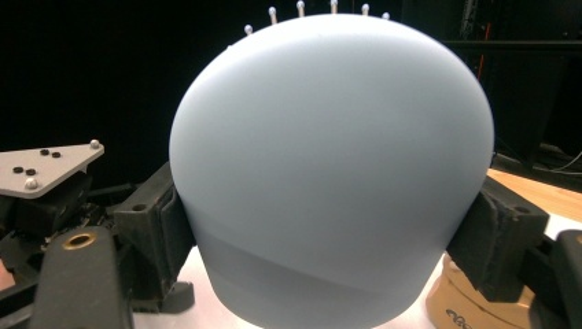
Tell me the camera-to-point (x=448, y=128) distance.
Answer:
6.2 centimeters
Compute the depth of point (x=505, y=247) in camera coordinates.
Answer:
6.8 centimeters
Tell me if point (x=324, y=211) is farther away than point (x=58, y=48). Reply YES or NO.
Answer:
NO
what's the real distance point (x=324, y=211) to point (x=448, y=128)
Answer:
3.2 centimeters
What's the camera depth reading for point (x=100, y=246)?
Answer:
6.1 centimeters
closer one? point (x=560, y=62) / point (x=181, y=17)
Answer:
Point (x=181, y=17)
